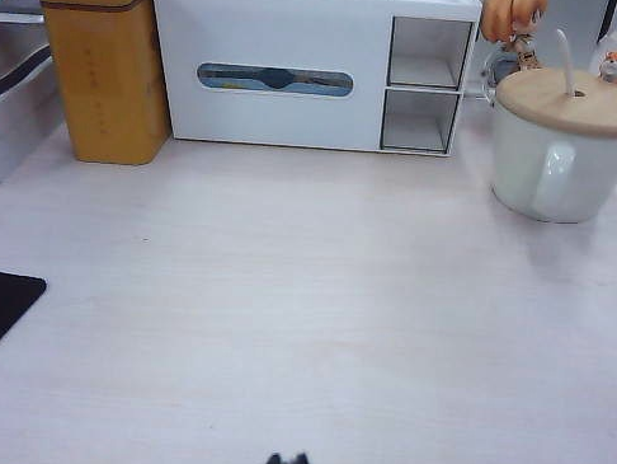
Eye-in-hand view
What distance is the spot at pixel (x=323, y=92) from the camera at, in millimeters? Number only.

453

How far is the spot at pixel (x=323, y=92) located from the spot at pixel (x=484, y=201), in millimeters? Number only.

150

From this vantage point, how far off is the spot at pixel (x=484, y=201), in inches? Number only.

16.5

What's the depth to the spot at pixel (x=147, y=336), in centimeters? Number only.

30.2

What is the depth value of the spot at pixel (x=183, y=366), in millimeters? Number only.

285

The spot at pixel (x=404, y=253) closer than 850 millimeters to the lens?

yes

